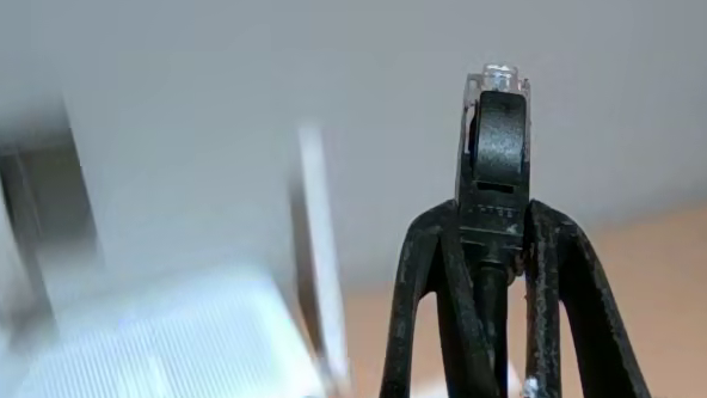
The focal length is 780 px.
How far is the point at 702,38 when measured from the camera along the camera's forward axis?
0.56 m

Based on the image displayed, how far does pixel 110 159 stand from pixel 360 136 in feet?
0.49

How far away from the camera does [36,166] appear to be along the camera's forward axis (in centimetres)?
43.0

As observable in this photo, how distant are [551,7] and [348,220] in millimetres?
194

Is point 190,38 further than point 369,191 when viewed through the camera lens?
No

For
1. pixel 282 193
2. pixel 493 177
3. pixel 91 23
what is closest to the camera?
pixel 493 177

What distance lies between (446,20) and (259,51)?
0.11 metres

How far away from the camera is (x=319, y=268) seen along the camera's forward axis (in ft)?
1.61

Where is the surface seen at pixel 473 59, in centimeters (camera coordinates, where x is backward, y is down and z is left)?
(-49.1, -8.7, -7.6)

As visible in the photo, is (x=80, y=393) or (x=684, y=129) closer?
(x=80, y=393)

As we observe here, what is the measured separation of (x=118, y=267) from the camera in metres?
0.49

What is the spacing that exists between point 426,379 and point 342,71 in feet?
0.71

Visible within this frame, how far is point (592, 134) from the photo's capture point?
1.904 feet

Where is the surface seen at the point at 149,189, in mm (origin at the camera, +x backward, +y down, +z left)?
(-464, -4, 117)

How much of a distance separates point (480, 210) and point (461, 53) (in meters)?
0.38

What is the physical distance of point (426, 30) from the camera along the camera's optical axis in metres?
0.46

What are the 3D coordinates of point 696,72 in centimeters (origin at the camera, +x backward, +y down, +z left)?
(-57.9, -9.7, -26.3)

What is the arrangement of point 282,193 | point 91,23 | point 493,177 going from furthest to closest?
point 282,193 > point 91,23 > point 493,177

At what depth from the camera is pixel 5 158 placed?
42.0cm

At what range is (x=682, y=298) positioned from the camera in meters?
0.61

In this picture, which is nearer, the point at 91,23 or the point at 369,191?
the point at 91,23

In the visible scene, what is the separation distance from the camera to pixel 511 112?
123 millimetres

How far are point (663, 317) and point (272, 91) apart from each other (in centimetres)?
36.3
